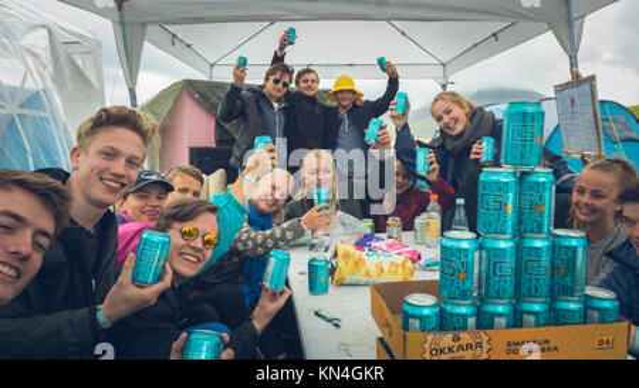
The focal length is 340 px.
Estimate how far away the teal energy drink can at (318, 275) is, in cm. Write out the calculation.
Endpoints: (318, 256), (318, 295)
Physical size ≈ 13.2 cm
Size in pixels = 295 − 256 = 39 px
Depth = focal length × physical size ÷ size in pixels = 340 × 13.2 ÷ 39 = 115.1 cm
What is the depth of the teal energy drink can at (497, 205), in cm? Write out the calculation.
Endpoints: (498, 167), (496, 234)
Physical size ≈ 14.5 cm
Size in pixels = √((498 − 496)² + (234 − 167)²) = 67 px
Depth = focal length × physical size ÷ size in pixels = 340 × 14.5 ÷ 67 = 73.6 cm
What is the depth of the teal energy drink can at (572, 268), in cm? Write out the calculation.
Endpoints: (570, 229), (569, 299)
Physical size ≈ 14.9 cm
Size in pixels = √((570 − 569)² + (299 − 229)²) = 70 px
Depth = focal length × physical size ÷ size in pixels = 340 × 14.9 ÷ 70 = 72.4 cm
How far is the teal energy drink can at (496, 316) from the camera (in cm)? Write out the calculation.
Endpoints: (477, 314), (514, 314)
Physical size ≈ 7.7 cm
Size in pixels = 514 − 477 = 37 px
Depth = focal length × physical size ÷ size in pixels = 340 × 7.7 ÷ 37 = 70.8 cm
